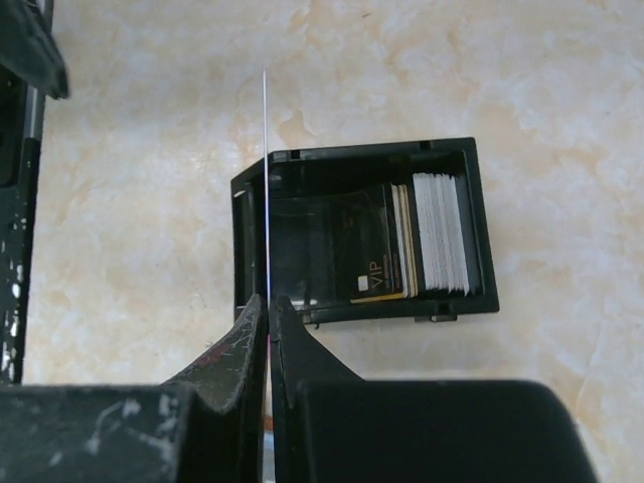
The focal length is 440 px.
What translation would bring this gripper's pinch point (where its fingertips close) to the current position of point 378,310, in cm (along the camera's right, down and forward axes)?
(5.3, 2.3, 13.6)

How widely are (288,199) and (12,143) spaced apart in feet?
0.871

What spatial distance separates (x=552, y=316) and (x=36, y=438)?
391 mm

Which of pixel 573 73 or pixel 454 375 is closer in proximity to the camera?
pixel 454 375

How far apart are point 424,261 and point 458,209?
1.76 inches

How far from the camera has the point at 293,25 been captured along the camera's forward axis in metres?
0.414

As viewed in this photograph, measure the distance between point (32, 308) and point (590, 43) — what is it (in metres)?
0.550

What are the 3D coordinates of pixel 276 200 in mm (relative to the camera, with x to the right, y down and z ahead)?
(-40, -35, 376)

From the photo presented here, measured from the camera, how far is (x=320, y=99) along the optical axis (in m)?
0.399

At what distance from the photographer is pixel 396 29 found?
41.3 centimetres

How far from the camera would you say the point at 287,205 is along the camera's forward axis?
37.6 centimetres

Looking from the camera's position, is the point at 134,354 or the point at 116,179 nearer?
the point at 134,354

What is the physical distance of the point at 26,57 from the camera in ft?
0.456

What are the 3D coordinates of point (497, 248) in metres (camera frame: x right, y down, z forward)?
(0.143, 0.005, 0.371)

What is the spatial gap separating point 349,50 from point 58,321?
358mm

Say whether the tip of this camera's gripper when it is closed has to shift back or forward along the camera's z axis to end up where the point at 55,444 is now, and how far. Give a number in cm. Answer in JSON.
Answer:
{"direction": "back", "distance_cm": 11.9}

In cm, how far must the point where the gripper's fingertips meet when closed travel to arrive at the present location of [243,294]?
18.7

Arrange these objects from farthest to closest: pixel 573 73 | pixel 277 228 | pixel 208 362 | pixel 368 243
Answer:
pixel 573 73, pixel 277 228, pixel 368 243, pixel 208 362

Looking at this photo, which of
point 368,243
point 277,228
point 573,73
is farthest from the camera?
point 573,73

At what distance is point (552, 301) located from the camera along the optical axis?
36.3 centimetres

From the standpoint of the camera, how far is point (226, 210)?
0.377 m

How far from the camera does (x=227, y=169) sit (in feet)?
1.264

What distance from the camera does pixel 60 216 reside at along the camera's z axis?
1.237ft

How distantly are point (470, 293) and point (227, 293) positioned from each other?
0.622 feet

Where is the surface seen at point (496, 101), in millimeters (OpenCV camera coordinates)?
(153, -124, 398)

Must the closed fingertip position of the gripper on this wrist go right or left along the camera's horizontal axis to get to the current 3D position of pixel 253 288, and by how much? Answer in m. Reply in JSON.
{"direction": "left", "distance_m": 0.034}

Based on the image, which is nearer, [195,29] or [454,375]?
[454,375]
